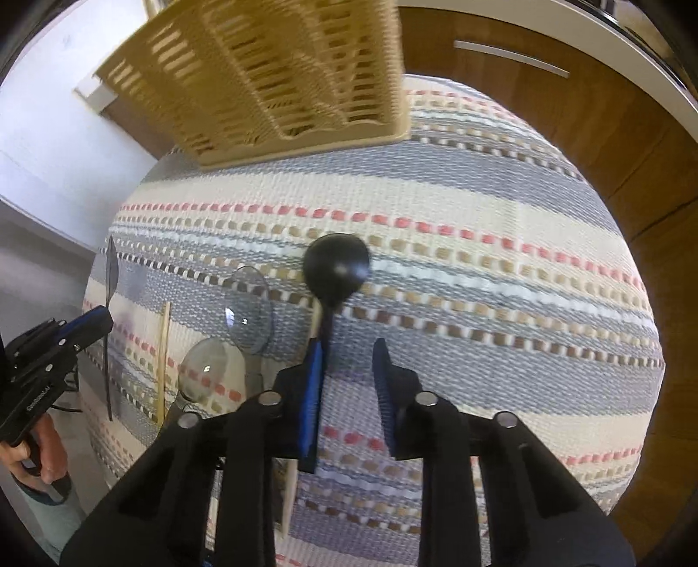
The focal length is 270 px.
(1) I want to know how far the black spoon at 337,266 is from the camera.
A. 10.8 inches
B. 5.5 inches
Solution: B.
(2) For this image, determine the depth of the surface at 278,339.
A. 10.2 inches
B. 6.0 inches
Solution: B.
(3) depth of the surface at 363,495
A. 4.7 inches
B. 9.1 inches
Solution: A.
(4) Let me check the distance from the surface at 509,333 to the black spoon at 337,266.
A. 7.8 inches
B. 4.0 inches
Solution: B.
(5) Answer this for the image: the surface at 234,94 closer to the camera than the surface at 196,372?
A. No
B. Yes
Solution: B.
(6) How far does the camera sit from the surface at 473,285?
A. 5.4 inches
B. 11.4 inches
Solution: A.
